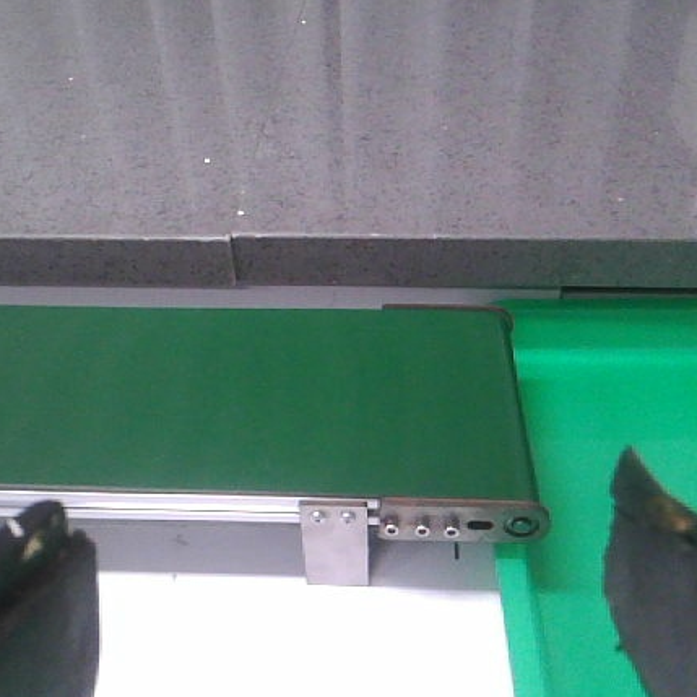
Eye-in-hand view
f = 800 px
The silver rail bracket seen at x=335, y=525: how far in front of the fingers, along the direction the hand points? The silver rail bracket seen at x=335, y=525: 9.4 inches.
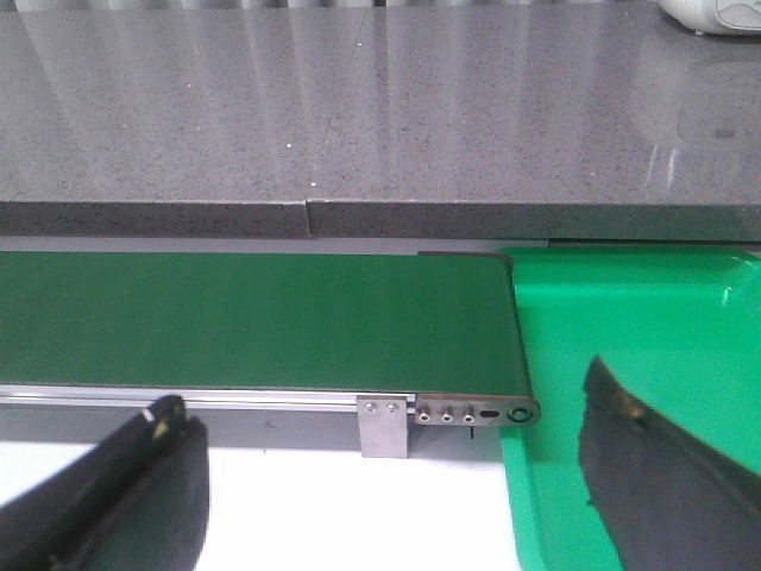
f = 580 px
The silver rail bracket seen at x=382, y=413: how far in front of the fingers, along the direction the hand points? The silver rail bracket seen at x=382, y=413: 9.3 inches.
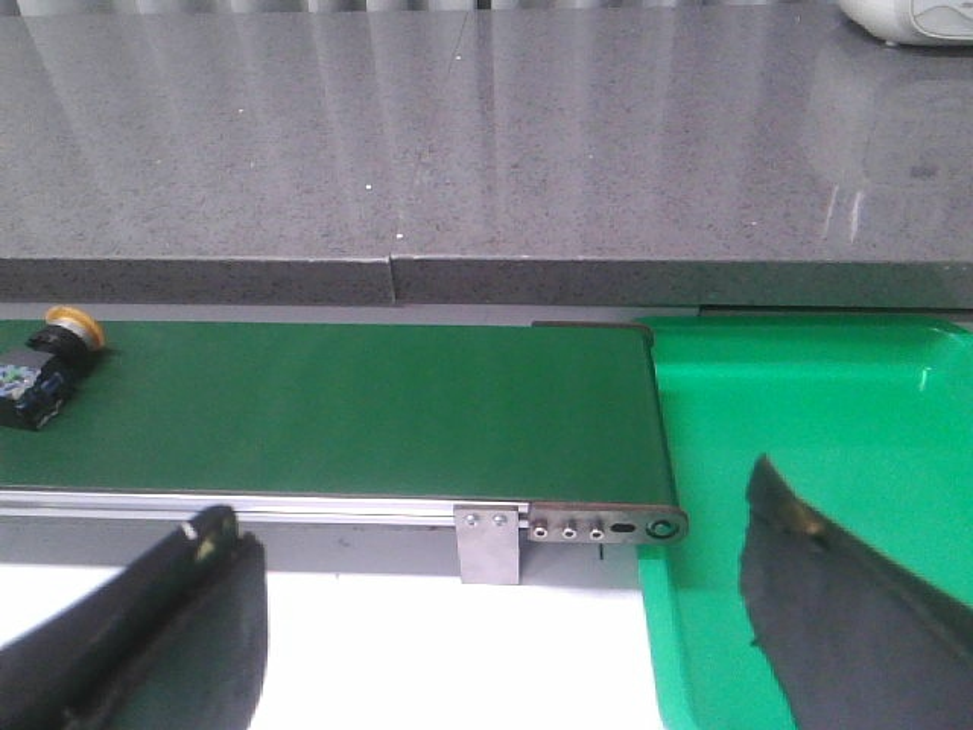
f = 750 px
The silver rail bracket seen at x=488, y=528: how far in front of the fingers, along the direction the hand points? The silver rail bracket seen at x=488, y=528: 9.4 inches.
